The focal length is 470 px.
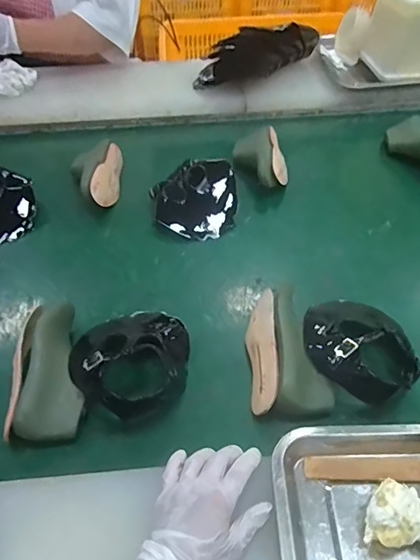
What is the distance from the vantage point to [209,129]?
3.692 ft

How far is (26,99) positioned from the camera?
111.8 cm

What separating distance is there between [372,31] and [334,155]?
1.024ft

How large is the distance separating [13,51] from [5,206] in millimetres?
453

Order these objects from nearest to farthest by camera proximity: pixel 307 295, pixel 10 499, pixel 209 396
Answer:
pixel 10 499 → pixel 209 396 → pixel 307 295

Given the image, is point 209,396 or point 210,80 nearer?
point 209,396

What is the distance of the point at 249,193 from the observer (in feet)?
2.949

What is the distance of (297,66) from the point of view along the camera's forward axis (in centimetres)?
113.9

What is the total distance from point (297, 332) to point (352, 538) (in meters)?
0.243

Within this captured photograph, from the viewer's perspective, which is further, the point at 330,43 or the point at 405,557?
the point at 330,43

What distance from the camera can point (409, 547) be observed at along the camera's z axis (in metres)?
0.401

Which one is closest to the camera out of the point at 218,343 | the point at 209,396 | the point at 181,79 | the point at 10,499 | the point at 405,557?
the point at 405,557

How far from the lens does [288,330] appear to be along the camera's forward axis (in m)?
0.579

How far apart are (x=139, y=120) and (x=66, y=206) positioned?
0.323m

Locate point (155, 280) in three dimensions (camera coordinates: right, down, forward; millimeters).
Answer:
(-84, 2, 746)

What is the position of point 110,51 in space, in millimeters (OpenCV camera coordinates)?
(-243, -552, 1233)

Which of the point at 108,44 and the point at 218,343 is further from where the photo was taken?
the point at 108,44

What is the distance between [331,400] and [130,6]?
41.23 inches

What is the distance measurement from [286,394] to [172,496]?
0.187 meters

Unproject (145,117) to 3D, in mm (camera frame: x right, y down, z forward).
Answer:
(-143, -359, 1113)

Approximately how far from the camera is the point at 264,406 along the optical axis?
0.546 m

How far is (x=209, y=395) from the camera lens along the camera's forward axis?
587 millimetres

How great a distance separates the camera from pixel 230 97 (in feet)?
3.642
